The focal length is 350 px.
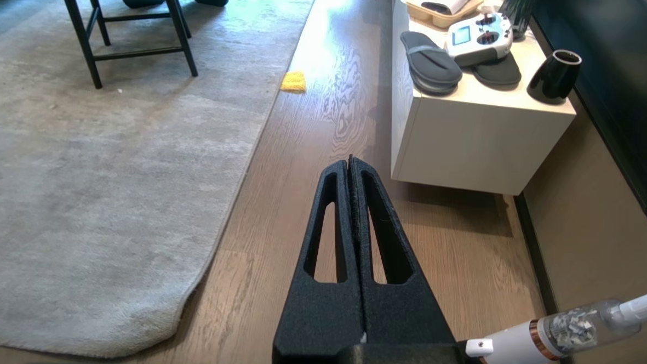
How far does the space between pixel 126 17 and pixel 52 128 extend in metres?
0.654

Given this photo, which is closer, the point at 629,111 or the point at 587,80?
the point at 629,111

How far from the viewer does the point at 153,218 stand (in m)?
1.051

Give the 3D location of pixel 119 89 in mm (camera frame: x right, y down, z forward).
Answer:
(-859, -393, 1467)

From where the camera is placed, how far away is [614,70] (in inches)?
31.72

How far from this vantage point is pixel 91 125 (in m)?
1.308

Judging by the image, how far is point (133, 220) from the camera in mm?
1041

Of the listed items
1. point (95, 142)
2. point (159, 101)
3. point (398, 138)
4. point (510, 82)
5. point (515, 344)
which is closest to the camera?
point (515, 344)

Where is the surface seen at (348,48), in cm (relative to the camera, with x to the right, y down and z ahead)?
(12.4, -68.3, 179.8)

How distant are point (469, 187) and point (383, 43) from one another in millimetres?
1097

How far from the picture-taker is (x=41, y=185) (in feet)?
3.652

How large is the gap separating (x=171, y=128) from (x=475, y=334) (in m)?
1.204

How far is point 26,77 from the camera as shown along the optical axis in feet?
4.896

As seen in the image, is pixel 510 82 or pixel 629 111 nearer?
pixel 629 111

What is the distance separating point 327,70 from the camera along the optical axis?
1.647m

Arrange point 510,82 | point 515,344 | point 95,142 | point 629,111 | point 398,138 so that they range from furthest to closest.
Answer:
point 95,142 > point 398,138 > point 510,82 > point 629,111 > point 515,344

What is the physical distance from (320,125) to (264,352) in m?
0.844

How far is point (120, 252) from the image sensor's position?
971 mm

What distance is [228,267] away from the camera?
0.963m

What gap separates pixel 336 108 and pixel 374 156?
0.306 metres

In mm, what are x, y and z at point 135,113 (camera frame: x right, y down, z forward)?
(-736, -268, 1364)

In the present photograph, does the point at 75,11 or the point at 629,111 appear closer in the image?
the point at 629,111

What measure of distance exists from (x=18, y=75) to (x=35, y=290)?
1.118 meters
